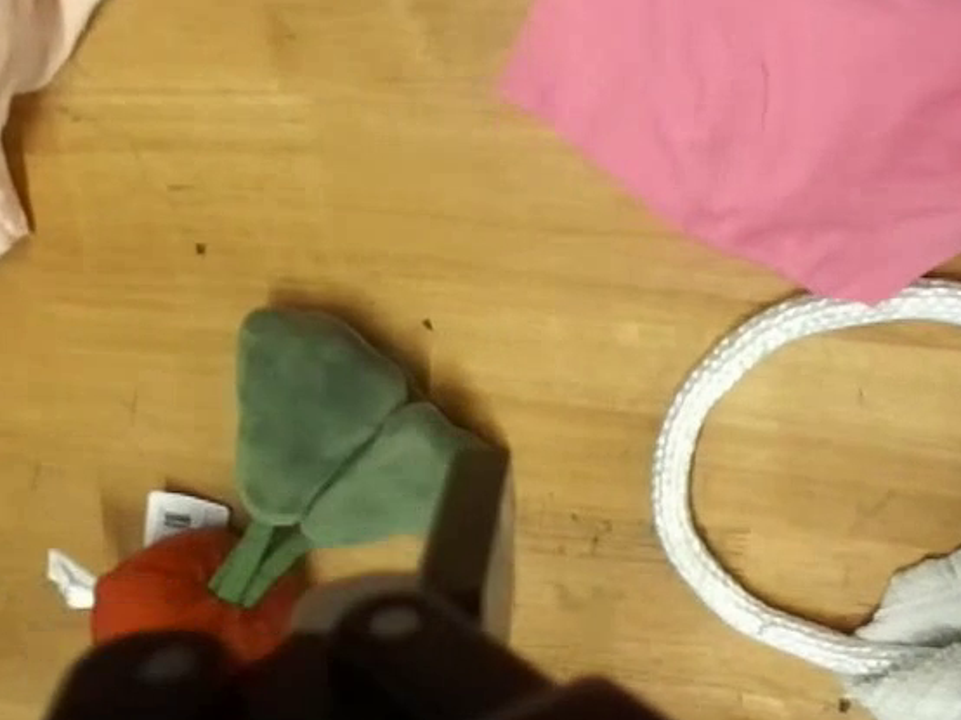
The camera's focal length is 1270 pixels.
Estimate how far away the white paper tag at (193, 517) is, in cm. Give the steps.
Real span ≈ 3.7 cm
Opposite edges: (144, 517), (229, 517)
Span in the image = 229 - 144 = 85 px
Distance from the camera = focal length · real span / span in the image = 1270 · 3.7 / 85 = 55.3 cm
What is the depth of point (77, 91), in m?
0.470
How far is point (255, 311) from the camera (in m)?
0.465
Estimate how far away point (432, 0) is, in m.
0.419
